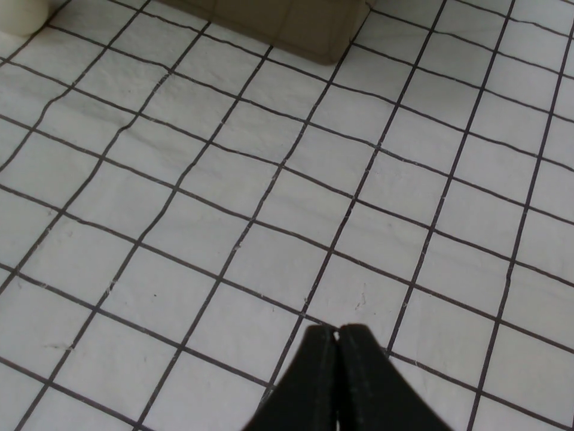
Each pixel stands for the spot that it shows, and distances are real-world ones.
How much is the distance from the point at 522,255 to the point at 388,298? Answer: Just about 0.08 metres.
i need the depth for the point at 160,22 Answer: I'd estimate 0.38 metres.
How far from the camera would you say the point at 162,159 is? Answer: It's roughly 0.33 metres from the lens.
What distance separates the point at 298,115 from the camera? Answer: Maybe 0.35 metres.
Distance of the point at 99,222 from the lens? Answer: About 0.30 metres from the camera.
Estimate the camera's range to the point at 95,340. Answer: Looks like 0.27 metres.
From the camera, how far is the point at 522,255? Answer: 0.30 metres from the camera.
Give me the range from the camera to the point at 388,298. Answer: Close to 0.29 metres.
